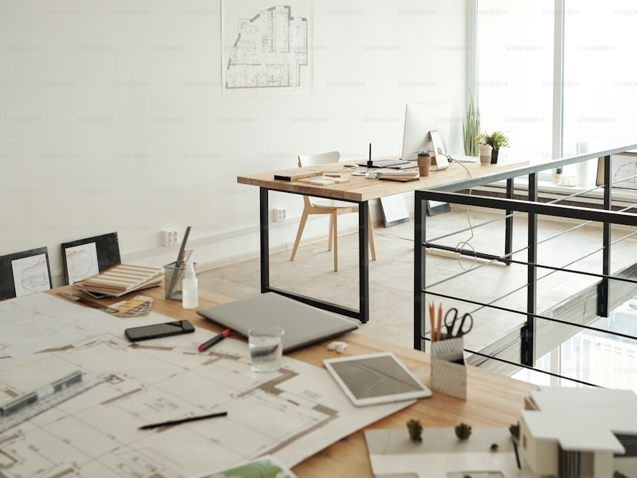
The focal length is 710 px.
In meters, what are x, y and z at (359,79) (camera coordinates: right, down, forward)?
(0.38, -1.47, 6.52)

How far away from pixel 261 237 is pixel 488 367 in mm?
1675

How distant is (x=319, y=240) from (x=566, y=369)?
2349mm

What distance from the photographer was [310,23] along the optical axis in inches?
235

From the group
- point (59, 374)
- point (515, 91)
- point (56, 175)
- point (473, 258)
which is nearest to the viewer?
point (59, 374)

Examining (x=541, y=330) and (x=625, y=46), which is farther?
(x=625, y=46)

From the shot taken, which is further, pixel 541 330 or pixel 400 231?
pixel 400 231

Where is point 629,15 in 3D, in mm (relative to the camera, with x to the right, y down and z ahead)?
(2910, -2092, 6652)

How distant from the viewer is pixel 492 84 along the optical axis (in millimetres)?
7671

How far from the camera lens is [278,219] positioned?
5973 millimetres

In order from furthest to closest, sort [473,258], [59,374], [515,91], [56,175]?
[515,91] → [473,258] → [56,175] → [59,374]

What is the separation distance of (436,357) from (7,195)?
11.5ft

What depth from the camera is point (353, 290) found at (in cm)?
496

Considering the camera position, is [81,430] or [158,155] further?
[158,155]

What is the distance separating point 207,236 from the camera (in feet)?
17.8

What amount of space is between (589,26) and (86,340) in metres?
6.49

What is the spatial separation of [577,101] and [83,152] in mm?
4888

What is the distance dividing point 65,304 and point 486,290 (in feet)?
11.4

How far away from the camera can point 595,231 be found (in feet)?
22.0

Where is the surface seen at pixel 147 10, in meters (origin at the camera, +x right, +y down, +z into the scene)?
(-1.17, -1.56, 4.83)

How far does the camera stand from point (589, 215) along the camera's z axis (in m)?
2.23

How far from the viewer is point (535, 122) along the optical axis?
7418 millimetres

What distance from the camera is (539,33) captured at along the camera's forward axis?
7226 millimetres
